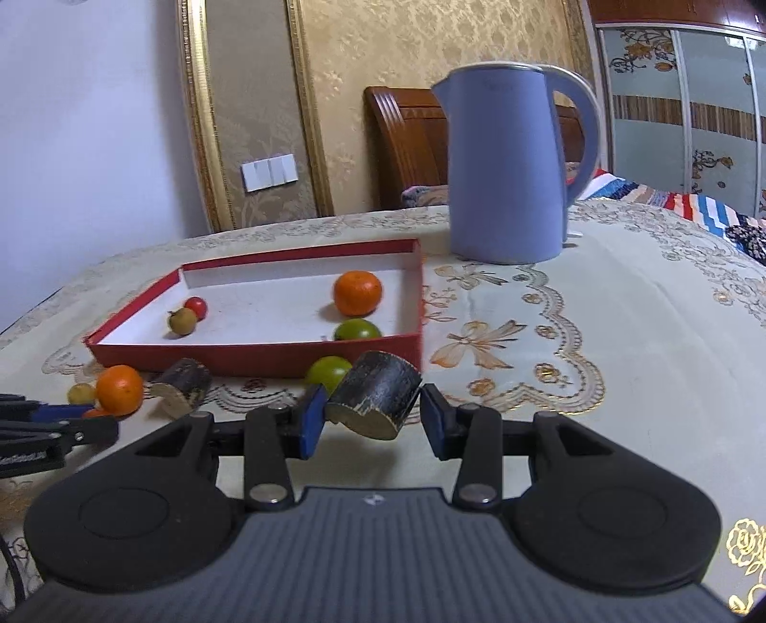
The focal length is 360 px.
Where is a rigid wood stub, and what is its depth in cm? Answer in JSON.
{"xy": [376, 400], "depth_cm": 12.8}
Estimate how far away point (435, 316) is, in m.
0.305
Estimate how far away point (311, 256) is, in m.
0.408
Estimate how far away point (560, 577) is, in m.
0.034
